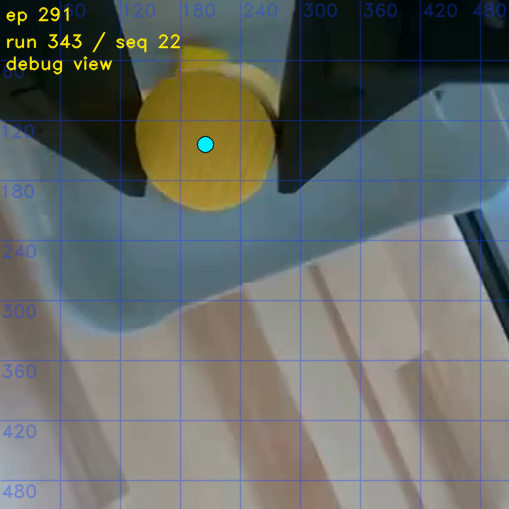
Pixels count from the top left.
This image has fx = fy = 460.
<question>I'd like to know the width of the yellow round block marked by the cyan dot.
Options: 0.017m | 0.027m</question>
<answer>0.027m</answer>
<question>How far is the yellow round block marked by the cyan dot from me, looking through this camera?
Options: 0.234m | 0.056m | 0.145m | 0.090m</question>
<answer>0.090m</answer>
